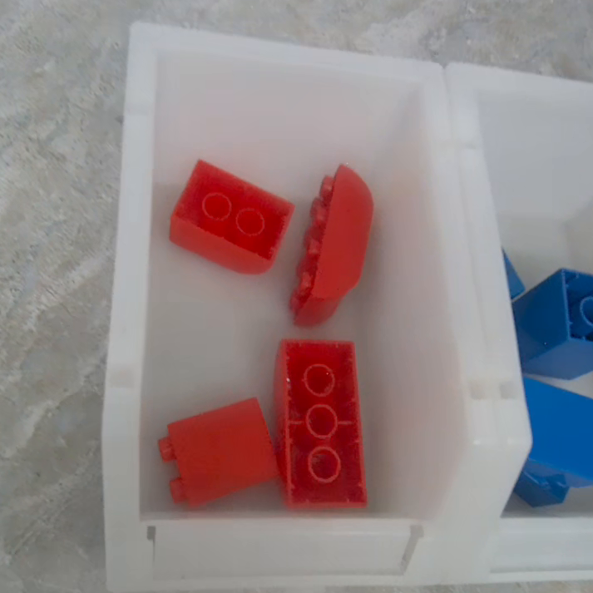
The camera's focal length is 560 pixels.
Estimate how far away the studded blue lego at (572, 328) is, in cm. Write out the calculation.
Physical size ≈ 4.6 cm
Opposite edges: (564, 270), (580, 375)
Apparent size = sqrt((580 - 564)^2 + (375 - 270)^2) = 106 px
Distance = focal length * physical size / apparent size = 560 * 4.6 / 106 = 24.3 cm
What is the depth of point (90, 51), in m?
0.29
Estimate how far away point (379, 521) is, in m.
0.19
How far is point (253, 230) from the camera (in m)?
0.25
